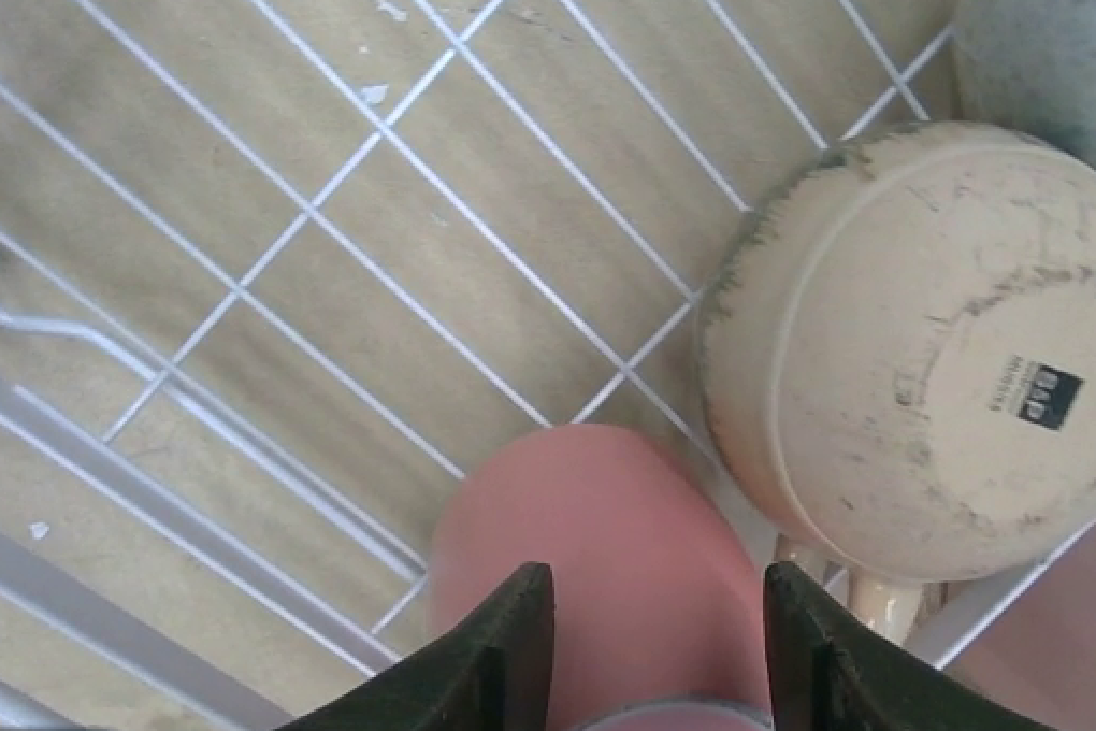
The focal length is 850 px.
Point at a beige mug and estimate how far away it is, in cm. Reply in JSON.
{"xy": [935, 323], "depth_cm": 14.7}
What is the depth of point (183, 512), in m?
0.259
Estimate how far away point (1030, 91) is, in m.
0.177
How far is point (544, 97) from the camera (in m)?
0.242
